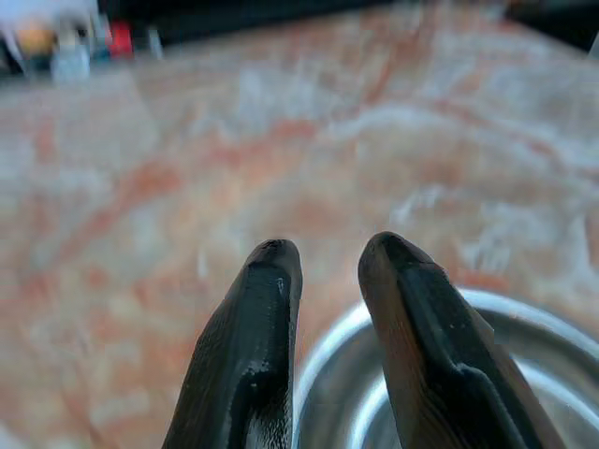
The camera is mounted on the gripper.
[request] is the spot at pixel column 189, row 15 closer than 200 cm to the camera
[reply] yes
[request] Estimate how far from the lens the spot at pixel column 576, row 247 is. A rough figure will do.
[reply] 26 cm
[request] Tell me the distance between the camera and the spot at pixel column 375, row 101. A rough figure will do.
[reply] 43 cm
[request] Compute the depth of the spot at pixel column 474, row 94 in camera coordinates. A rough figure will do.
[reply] 43 cm
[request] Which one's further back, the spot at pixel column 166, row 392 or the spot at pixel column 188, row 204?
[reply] the spot at pixel column 188, row 204
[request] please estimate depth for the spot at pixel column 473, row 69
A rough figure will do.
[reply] 47 cm
